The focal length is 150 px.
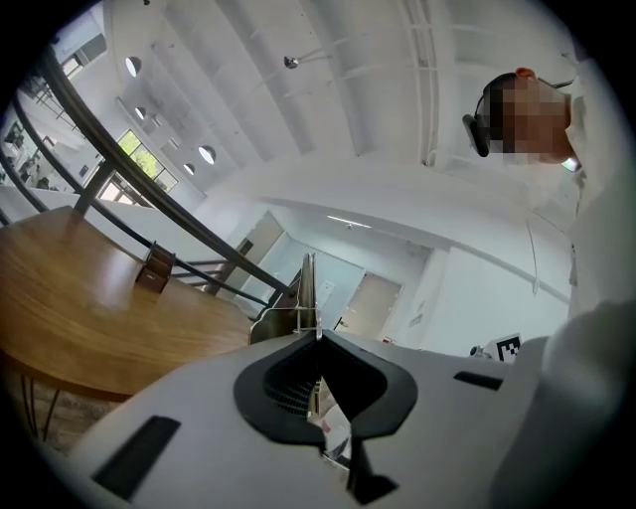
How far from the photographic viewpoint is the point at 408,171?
1.780 metres

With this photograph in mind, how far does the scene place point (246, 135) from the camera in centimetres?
316.0

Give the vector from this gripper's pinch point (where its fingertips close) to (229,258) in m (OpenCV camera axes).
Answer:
(-0.544, -0.035, 0.730)

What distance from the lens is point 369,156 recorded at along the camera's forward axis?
2278 mm

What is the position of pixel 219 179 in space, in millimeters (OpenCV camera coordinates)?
(-4098, -3213, 5235)

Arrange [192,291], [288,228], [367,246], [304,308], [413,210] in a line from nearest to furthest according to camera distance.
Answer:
[304,308]
[192,291]
[413,210]
[367,246]
[288,228]

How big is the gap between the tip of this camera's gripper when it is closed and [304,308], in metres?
0.023

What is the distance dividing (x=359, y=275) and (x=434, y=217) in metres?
2.325

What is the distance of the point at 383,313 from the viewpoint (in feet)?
9.776

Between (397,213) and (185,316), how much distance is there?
1.873 metres

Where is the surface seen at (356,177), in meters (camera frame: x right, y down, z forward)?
(0.593, -1.191, 2.082)

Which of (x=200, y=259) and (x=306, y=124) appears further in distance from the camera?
(x=306, y=124)

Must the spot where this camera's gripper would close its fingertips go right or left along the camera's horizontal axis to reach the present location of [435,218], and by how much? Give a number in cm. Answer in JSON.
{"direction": "right", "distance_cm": 123.8}

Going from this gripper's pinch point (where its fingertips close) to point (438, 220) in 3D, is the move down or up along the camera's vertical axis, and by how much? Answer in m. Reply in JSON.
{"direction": "up", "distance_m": 0.426}

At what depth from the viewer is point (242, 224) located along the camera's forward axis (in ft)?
10.728

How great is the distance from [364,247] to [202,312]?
3627mm

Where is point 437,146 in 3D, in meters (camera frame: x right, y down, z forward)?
(1.580, -1.435, 1.384)

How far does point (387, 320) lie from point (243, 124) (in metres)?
5.886

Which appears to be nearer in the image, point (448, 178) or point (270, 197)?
point (448, 178)

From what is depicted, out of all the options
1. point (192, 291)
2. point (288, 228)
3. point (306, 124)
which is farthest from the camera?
point (288, 228)

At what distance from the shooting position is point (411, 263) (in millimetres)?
3119

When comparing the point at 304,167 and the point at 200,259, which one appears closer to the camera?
the point at 200,259

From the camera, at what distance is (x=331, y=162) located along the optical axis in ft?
8.463

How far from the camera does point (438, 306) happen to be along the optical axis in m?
1.008

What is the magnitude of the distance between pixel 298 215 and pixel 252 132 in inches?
108.89

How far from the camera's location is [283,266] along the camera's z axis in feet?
14.206

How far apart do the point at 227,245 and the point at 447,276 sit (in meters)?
1.724
